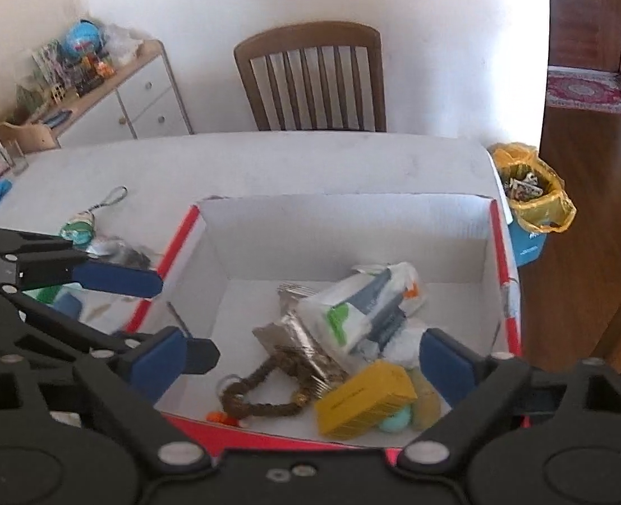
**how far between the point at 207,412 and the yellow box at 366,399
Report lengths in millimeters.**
155

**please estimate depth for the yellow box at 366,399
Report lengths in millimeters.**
278

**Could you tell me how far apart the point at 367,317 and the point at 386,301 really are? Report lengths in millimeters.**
21

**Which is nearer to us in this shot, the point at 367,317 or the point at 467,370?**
point at 467,370

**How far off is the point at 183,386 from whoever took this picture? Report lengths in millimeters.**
368

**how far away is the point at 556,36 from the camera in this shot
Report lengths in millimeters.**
2184

